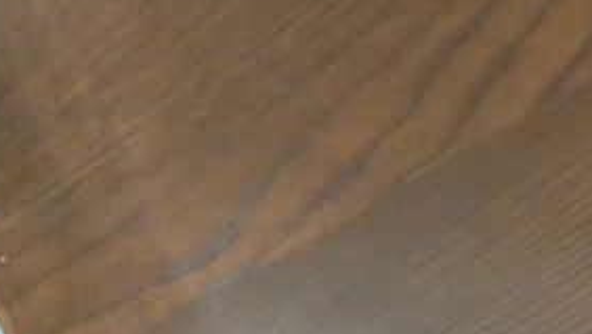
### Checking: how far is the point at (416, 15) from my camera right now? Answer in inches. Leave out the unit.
12.1

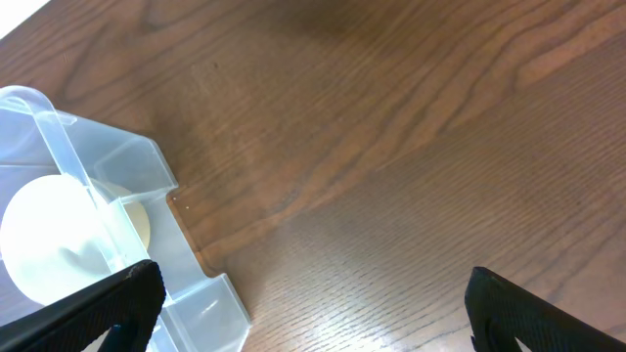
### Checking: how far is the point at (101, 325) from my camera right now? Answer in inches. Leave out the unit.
2.8

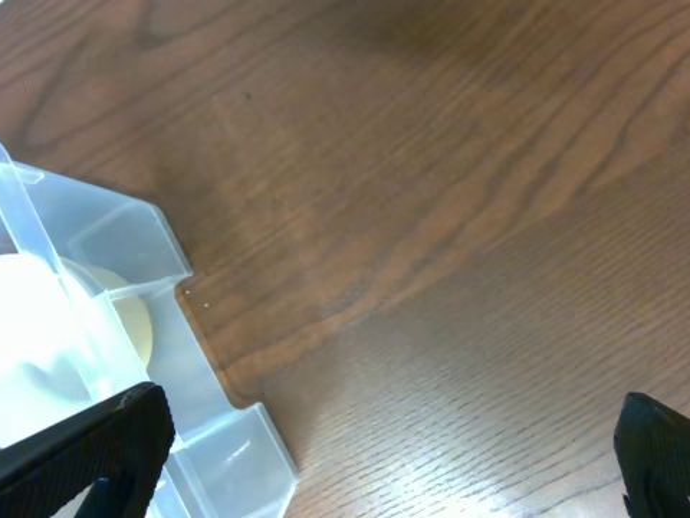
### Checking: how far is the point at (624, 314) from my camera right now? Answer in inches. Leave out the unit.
10.8

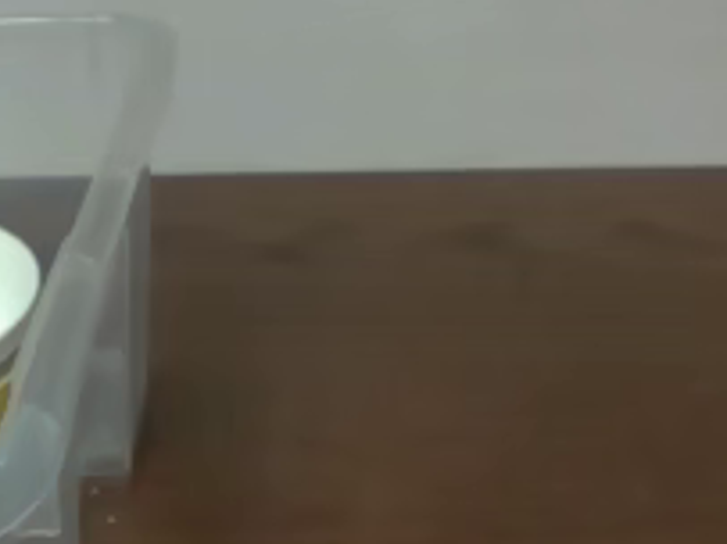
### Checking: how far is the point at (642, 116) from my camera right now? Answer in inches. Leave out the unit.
24.5

